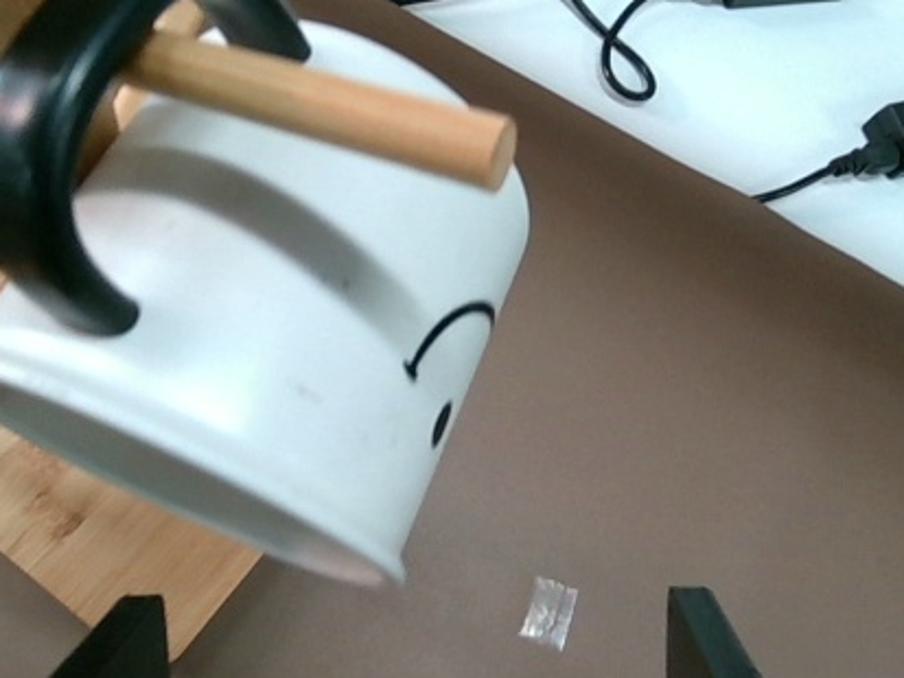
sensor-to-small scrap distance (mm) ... 414
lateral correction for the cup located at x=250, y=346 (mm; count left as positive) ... +25
